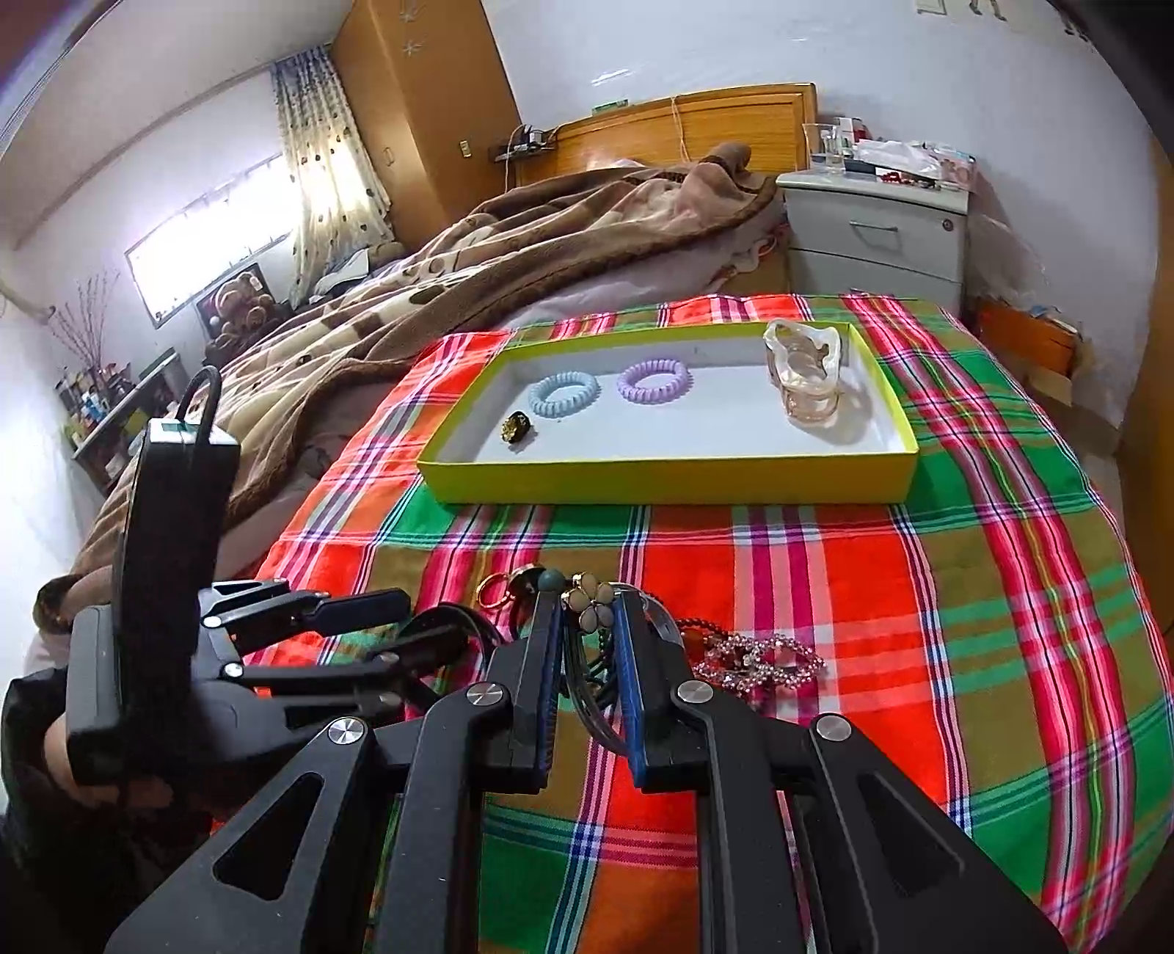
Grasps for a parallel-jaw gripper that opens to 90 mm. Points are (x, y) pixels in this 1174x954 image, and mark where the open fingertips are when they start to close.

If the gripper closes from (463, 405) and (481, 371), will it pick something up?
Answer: No

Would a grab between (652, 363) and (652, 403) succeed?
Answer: No

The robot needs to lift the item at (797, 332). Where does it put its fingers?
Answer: [[752, 390], [845, 365]]

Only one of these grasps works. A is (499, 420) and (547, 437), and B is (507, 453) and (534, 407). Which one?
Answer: A

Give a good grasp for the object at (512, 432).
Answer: [[495, 438], [541, 425]]

